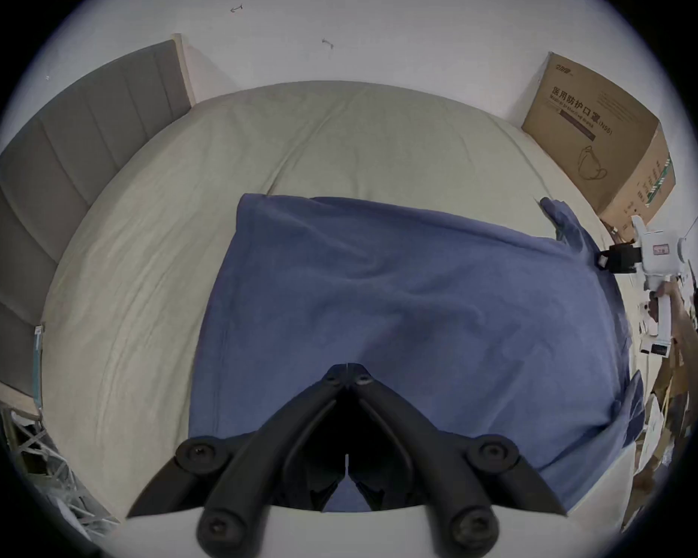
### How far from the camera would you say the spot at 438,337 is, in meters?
Maybe 0.15 meters.

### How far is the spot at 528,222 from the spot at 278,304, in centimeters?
It comes to 34 centimeters.

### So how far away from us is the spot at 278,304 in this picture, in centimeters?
Close to 15 centimeters.

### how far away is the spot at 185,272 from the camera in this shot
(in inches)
Roughly 6 inches from the viewpoint.

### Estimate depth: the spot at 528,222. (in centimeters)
23 centimeters from the camera.

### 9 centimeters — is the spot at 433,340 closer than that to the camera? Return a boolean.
False

